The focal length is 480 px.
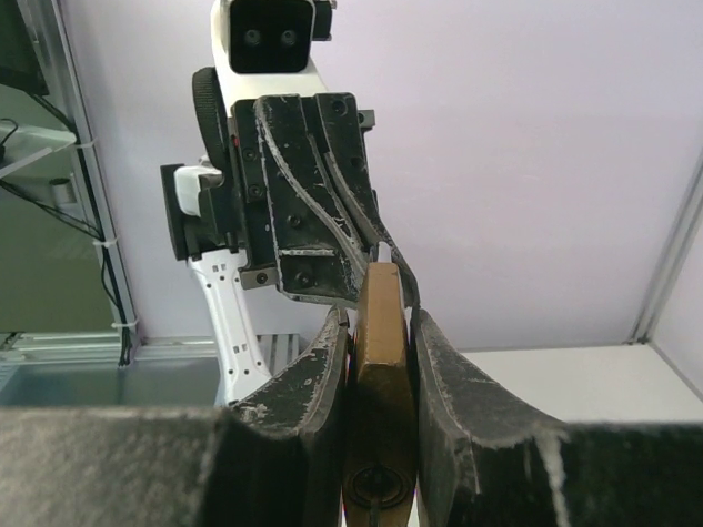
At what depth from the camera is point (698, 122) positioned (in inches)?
29.93

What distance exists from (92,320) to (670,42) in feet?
3.666

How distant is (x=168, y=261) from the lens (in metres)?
0.823

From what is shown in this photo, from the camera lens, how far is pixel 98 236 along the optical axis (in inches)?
30.37

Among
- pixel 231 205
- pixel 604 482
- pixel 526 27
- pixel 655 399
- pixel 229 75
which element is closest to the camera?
pixel 604 482

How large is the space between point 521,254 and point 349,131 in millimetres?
717

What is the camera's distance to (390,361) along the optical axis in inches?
3.90

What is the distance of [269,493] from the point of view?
3.2 cm

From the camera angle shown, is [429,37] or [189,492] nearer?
[189,492]

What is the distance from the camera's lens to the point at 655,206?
83.8cm

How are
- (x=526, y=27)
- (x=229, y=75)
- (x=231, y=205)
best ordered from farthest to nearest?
1. (x=526, y=27)
2. (x=231, y=205)
3. (x=229, y=75)

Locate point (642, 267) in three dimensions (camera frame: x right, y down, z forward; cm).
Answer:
(57.8, 0.9, 90.5)

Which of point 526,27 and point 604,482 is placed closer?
point 604,482

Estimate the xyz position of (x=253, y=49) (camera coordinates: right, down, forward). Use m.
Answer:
(-0.047, -0.105, 0.238)

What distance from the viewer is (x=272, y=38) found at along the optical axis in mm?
236

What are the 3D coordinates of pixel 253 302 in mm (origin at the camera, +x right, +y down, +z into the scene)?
(-176, 71, 891)

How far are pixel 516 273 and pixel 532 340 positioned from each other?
0.176 meters

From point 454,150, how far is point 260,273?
590 millimetres

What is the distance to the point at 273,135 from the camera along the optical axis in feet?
0.729

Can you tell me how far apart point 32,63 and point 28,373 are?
532 millimetres

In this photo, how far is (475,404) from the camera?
7.7 centimetres

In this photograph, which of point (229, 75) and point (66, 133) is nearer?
point (229, 75)

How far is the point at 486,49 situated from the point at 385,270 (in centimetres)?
66.4
